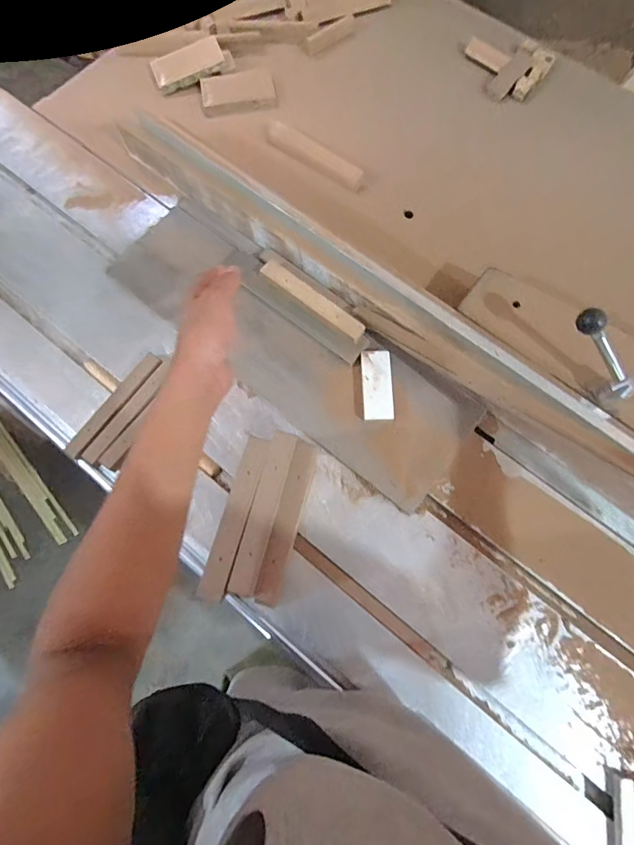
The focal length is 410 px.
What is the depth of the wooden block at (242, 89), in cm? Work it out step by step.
Endpoints: (200, 96), (274, 86)
Real size ≈ 13.4 cm
Size in pixels = sqrt((274 - 200)^2 + (96 - 86)^2) = 75 px
Depth = focal length * real size / size in pixels = 410 * 13.4 / 75 = 73.3 cm
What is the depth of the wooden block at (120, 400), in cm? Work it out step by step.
Endpoints: (161, 359), (77, 459)
Real size ≈ 18.5 cm
Size in pixels = sqrt((161 - 77)^2 + (459 - 359)^2) = 131 px
Depth = focal length * real size / size in pixels = 410 * 18.5 / 131 = 57.9 cm
